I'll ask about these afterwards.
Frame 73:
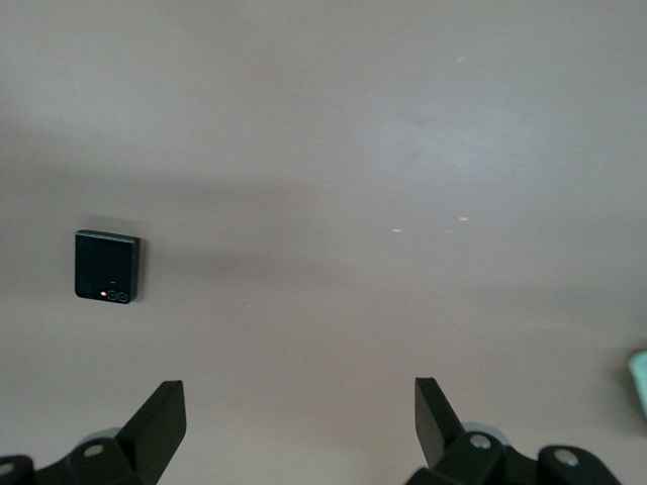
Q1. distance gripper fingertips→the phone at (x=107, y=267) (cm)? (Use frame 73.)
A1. The phone at (x=107, y=267) is 39.3 centimetres away.

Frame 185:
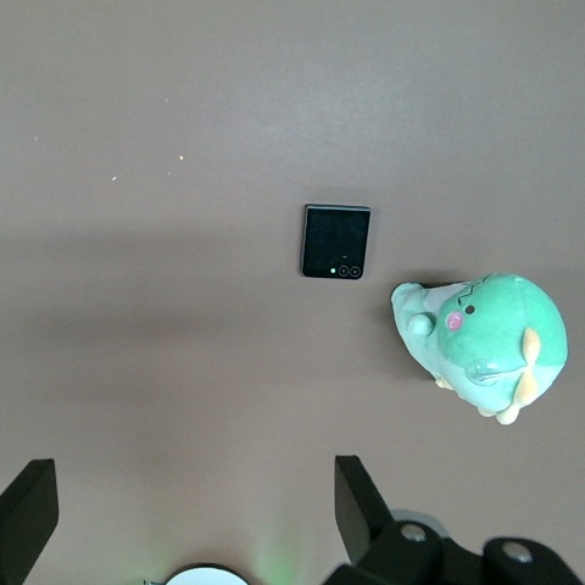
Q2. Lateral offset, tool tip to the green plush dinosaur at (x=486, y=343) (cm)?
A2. Just about 23.2 centimetres right.

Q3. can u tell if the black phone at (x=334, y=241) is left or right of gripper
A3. I'd say right.

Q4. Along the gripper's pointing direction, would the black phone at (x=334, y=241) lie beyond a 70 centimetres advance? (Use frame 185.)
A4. no

